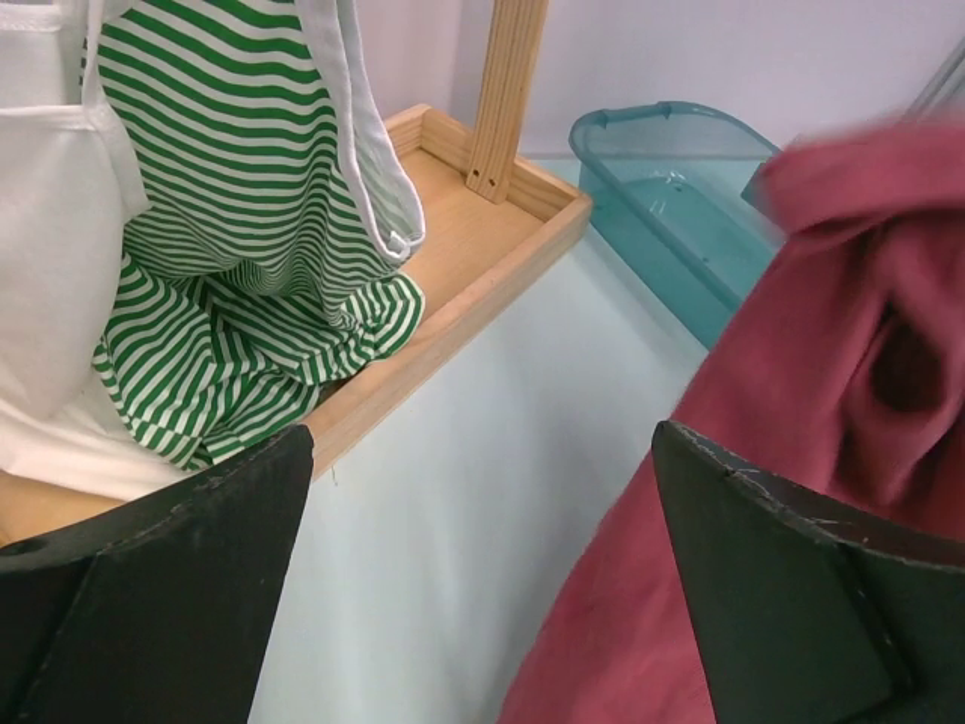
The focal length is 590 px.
| the green-and-white striped garment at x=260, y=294 sideways distance from gripper | left by 14.2 centimetres |
| the green-and-white striped garment along-axis distance ahead of gripper | 19.1 centimetres |
